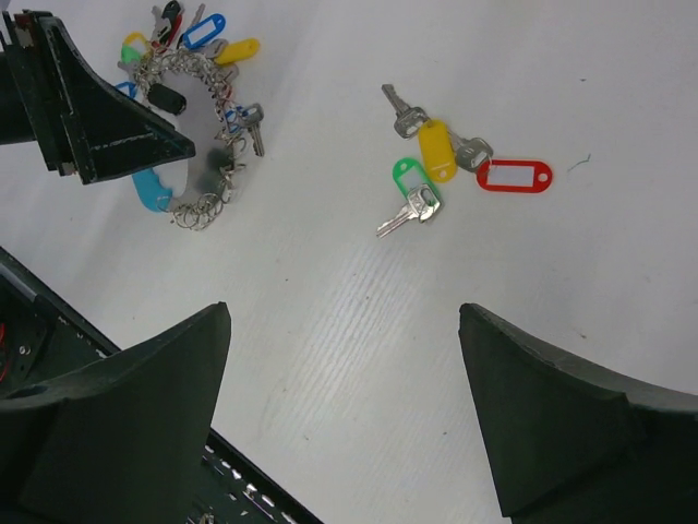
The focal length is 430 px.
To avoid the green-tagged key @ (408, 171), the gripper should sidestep left.
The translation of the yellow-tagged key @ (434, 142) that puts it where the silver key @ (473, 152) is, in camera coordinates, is 0.026 m to the right, 0.009 m down and 0.008 m back.
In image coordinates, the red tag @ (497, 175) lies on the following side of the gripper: right.
